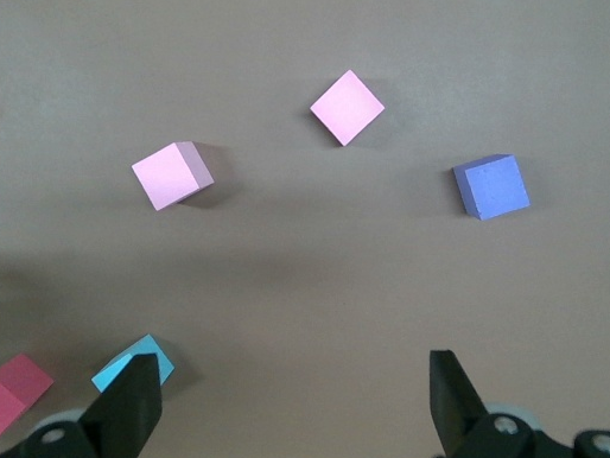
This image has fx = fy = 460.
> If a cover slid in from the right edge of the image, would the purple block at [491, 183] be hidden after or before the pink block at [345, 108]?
before
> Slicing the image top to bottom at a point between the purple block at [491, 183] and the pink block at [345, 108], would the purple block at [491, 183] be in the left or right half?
right
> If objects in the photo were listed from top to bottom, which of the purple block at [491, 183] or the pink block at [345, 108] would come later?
the purple block
